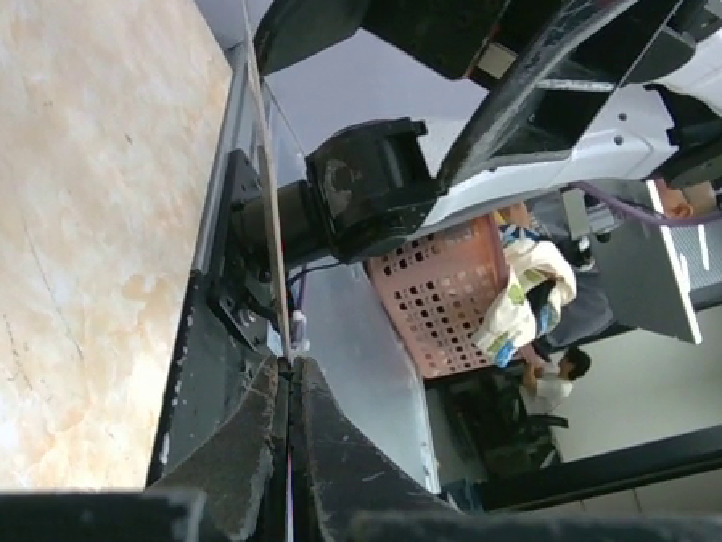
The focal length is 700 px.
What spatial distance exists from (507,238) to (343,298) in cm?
28.4

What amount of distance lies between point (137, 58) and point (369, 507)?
0.467 meters

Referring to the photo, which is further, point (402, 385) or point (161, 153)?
point (402, 385)

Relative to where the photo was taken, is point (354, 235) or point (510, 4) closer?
point (510, 4)

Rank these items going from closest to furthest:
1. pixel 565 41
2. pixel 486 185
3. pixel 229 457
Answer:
pixel 229 457 < pixel 565 41 < pixel 486 185

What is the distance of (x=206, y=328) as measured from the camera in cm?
43.8

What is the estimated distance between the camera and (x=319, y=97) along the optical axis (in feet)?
2.676

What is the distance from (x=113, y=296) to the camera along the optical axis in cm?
34.9

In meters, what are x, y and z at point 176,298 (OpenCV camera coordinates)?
(-0.114, 0.017, 0.417)

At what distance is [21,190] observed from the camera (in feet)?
0.995

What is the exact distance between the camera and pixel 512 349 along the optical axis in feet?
3.134

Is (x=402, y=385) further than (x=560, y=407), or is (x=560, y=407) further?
(x=560, y=407)

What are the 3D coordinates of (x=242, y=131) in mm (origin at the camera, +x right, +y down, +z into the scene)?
(-113, -132, 649)

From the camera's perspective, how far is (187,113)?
21.03 inches

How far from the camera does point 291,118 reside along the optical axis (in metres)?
0.831

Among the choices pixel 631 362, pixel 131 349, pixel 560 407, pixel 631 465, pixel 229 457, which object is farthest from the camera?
pixel 560 407

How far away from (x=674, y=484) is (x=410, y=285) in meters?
4.035

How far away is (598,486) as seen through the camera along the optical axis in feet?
14.482

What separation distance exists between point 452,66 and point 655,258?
97.1cm

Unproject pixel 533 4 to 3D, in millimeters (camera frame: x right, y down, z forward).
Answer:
(54, -84, 226)

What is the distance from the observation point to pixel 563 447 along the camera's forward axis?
5867 mm

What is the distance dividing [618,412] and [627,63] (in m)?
5.801

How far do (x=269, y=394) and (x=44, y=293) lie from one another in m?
0.220
